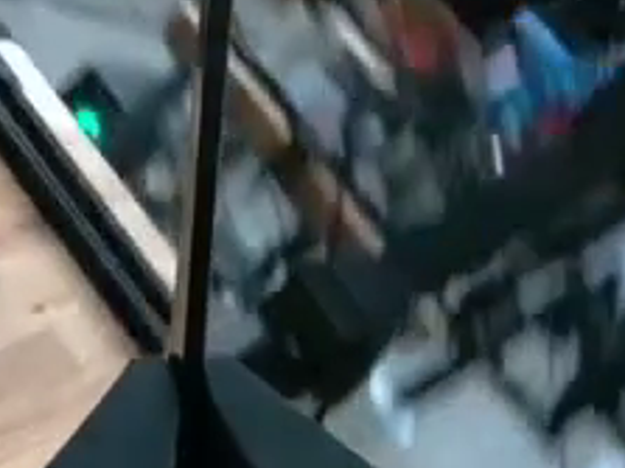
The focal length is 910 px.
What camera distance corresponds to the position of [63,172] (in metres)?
0.752

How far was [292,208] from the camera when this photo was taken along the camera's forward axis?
1750 mm

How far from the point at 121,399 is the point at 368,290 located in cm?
58.9

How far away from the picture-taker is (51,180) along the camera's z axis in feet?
2.390

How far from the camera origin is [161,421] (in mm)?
84

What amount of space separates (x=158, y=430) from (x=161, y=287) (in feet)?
2.278

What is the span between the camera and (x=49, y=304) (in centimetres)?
63.5

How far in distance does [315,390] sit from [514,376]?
4.188ft

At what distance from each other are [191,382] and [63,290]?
0.594m

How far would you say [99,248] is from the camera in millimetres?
720

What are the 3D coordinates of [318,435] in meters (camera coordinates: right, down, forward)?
(0.000, 0.018, 0.084)

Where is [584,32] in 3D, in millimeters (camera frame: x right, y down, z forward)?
(77, -59, 291)

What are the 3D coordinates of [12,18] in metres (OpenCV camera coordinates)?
(-1.243, -0.905, 3.629)

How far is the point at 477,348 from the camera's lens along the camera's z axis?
6.279 feet

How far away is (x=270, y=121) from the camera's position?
176.1 centimetres

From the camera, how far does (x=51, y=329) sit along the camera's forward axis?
616 mm
